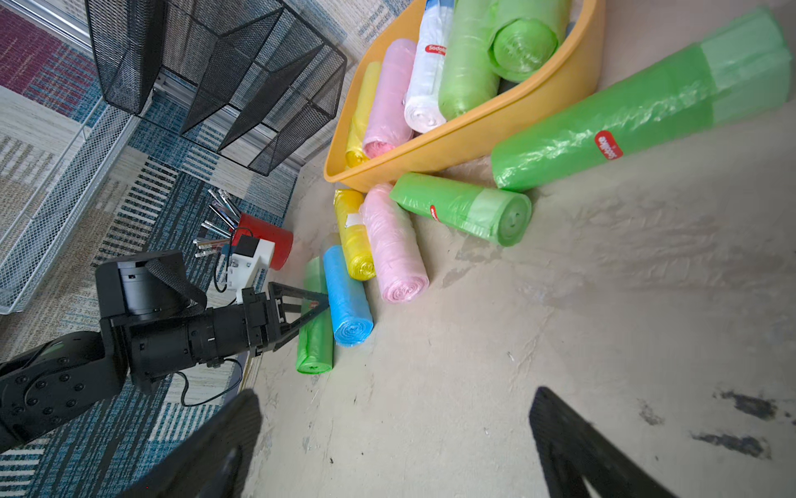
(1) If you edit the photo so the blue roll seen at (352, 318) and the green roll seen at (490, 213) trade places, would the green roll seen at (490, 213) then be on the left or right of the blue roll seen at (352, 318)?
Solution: left
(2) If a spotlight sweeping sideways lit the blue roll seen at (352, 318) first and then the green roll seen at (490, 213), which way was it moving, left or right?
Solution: right
